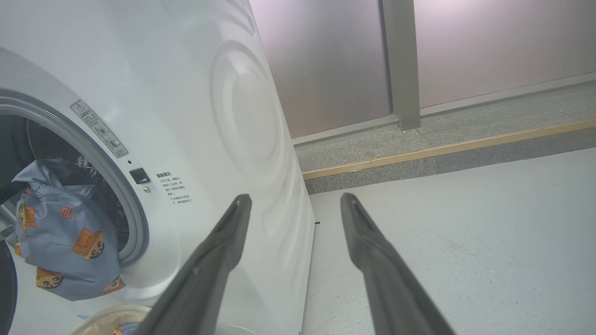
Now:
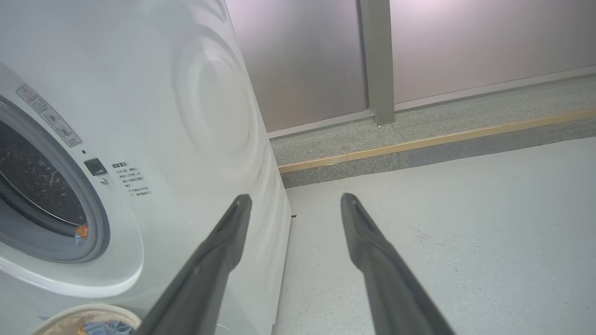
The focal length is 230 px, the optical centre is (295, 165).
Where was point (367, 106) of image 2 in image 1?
[390, 111]
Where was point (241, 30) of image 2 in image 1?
[264, 40]
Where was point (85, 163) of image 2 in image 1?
[131, 172]
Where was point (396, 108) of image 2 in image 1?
[421, 112]
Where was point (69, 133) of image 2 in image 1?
[117, 144]
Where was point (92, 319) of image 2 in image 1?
[127, 319]
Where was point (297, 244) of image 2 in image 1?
[322, 251]
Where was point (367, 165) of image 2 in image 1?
[392, 172]
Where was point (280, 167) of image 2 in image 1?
[303, 174]
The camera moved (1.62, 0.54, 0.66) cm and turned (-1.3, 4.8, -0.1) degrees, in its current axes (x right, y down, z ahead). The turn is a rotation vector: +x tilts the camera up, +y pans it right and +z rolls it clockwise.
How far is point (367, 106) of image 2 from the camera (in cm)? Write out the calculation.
Same point in image 1: (390, 111)
Lens distortion: small
Corrected for the turn = (390, 111) rotated by (1.3, -4.8, 0.1) degrees = (369, 107)
Disparity in x = 369 - 367 = 2 px, too small to triangulate
Estimated depth ≈ 121.3 cm
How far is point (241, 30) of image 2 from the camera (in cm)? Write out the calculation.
Same point in image 1: (264, 40)
Lens distortion: small
Corrected for the turn = (264, 40) rotated by (1.3, -4.8, 0.1) degrees = (244, 31)
Disparity in x = 244 - 241 = 3 px, too small to triangulate
Estimated depth ≈ 107.0 cm
